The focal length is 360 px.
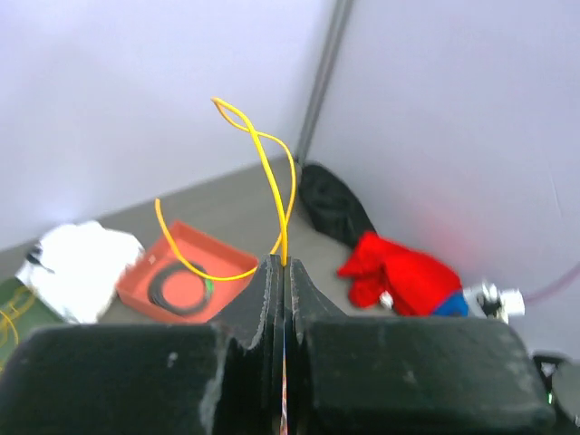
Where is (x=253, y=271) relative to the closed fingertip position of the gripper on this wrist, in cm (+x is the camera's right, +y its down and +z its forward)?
(-7.4, 8.8, 58.0)

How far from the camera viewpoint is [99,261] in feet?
2.08

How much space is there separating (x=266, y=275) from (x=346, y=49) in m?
0.83

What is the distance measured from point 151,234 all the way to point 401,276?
540 mm

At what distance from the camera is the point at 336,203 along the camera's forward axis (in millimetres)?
876

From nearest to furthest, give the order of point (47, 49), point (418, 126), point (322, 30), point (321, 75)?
point (47, 49), point (418, 126), point (322, 30), point (321, 75)

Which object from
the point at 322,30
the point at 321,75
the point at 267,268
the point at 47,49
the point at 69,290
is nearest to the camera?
the point at 267,268

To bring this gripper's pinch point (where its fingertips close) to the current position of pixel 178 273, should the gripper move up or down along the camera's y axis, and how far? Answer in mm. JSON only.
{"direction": "down", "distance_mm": 91}

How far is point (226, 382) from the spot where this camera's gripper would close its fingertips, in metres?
0.11

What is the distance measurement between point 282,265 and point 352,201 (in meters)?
0.82

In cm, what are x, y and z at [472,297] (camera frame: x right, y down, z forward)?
(19.1, 8.3, 37.2)

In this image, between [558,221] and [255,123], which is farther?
[255,123]

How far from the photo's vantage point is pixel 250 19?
68.1 centimetres

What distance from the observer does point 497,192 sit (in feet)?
2.22

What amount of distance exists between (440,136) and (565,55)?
0.768 feet

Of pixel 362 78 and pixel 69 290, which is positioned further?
pixel 362 78

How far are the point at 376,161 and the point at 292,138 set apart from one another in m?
0.27

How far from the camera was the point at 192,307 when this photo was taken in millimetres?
670

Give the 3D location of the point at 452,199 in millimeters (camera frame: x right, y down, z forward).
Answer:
(345, -42, 755)

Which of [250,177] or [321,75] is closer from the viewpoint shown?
[321,75]

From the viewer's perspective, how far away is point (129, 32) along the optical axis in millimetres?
562

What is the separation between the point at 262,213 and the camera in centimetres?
88.2

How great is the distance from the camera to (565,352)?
68.6cm

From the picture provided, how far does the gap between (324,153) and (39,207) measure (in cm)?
68.7

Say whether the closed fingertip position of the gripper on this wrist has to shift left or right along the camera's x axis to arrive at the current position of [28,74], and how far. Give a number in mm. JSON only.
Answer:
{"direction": "left", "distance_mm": 381}

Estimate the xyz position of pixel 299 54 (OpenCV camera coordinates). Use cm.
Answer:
(2.0, -38.2, 82.2)

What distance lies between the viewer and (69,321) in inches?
23.27
